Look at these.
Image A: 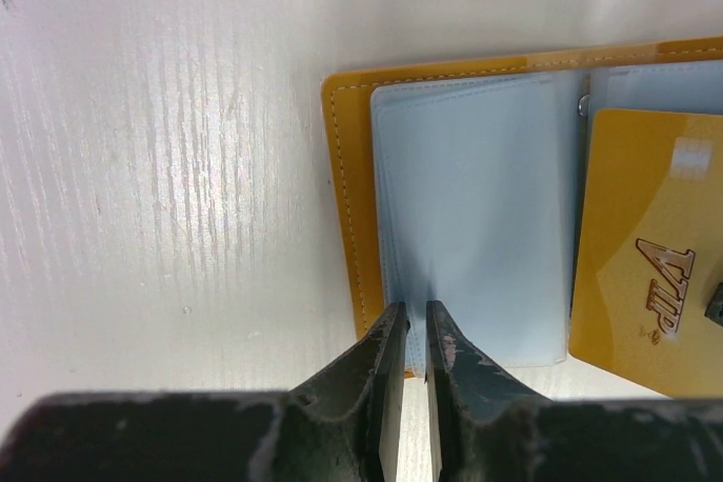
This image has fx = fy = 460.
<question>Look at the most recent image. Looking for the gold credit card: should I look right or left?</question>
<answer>right</answer>
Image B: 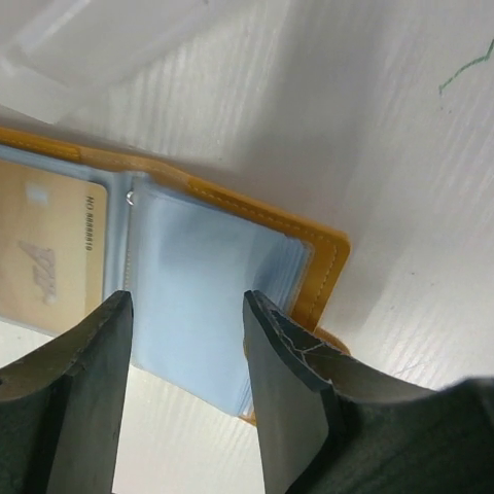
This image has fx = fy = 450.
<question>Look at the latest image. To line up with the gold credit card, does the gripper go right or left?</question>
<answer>left</answer>
